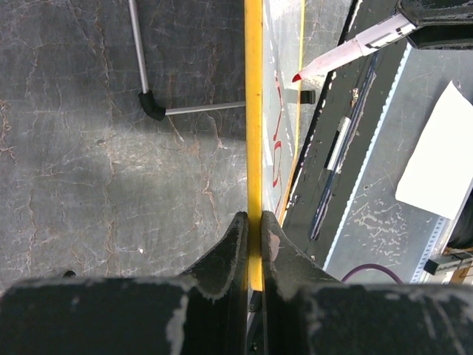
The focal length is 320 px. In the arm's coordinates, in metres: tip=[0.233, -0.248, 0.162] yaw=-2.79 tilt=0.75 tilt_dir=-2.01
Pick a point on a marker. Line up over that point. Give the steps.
Marker: at (392, 29)
Going straight down, the gripper lands at: (154, 144)
Gap right in the picture: about 0.054 m
Gap up in the picture: about 0.081 m
Picture right, in the arm's axes = (cos(yaw), sin(yaw)) = (cos(-2.79), sin(-2.79)) = (-0.939, -0.344)
Picture up, in the arm's axes = (-sin(yaw), cos(yaw)) = (0.344, -0.939)
Move = gap right * picture right + gap up * picture up = 0.054 * (-0.939, -0.344) + 0.081 * (0.344, -0.939) = (-0.023, -0.095) m
Goal = tip + move = (0.233, -0.248) + (-0.023, -0.095) = (0.210, -0.343) m
Distance to move = sqrt((-0.023)^2 + (-0.095)^2) = 0.098 m
Already lined up (within 0.02 m)? 0.098 >= 0.02, so no
